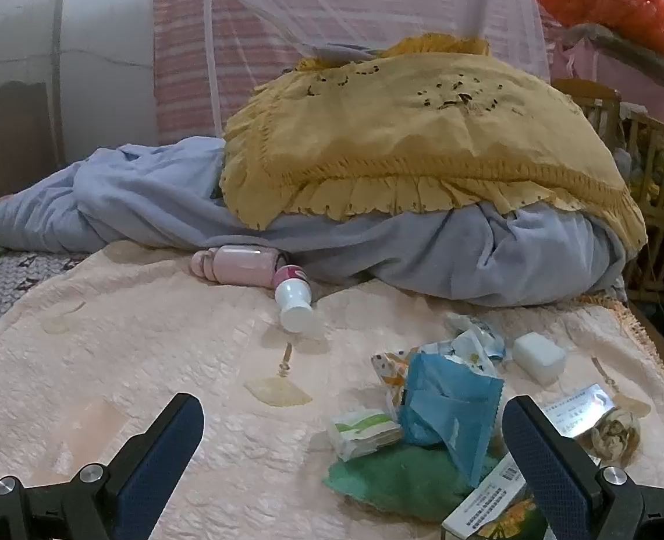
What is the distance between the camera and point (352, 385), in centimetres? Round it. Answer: Maybe 37 cm.
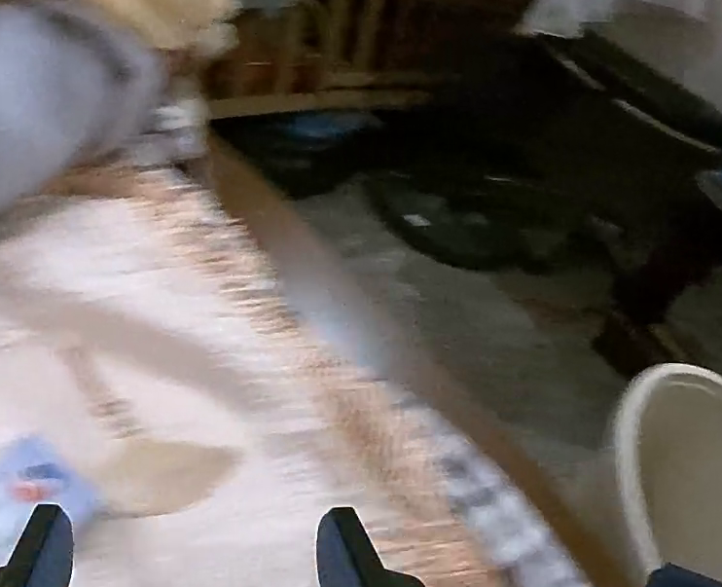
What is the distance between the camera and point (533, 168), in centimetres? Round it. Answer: Maybe 148 cm.
